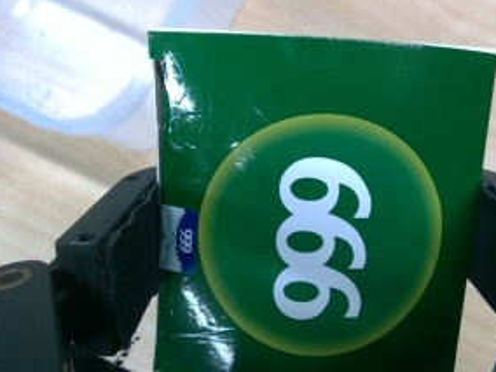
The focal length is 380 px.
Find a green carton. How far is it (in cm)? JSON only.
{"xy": [322, 131], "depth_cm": 8.1}
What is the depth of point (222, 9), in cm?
27.8
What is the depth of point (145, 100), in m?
0.267
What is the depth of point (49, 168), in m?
0.260
